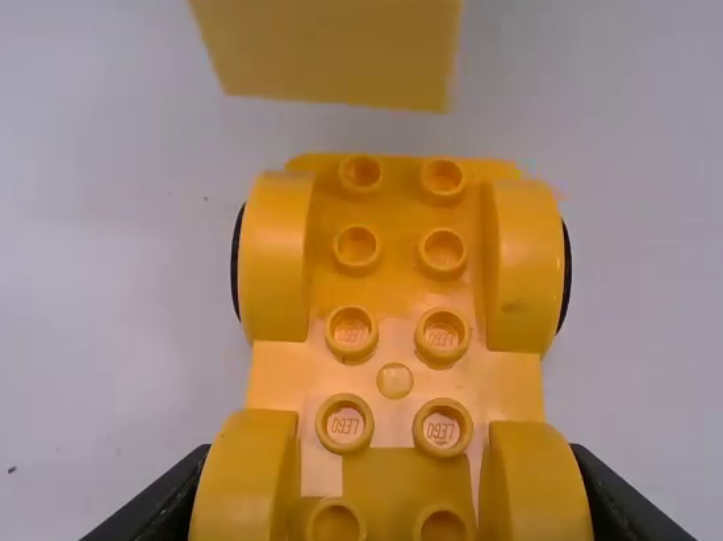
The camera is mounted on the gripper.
Of the two, the block seen at (329, 42) and the point at (55, 385), the one nearest the camera is the block seen at (329, 42).
Measured from the camera, the point at (610, 477) is 0.07 m away.
Measured from the camera, the point at (146, 137) is 0.15 m away.
Between the point at (321, 264) and the point at (538, 500), the lens is nearest to the point at (538, 500).
The nearer to the camera, of the point at (498, 327) and the point at (29, 458), is the point at (498, 327).
The point at (146, 137) lies at a distance from the block seen at (329, 42) of about 0.10 m.
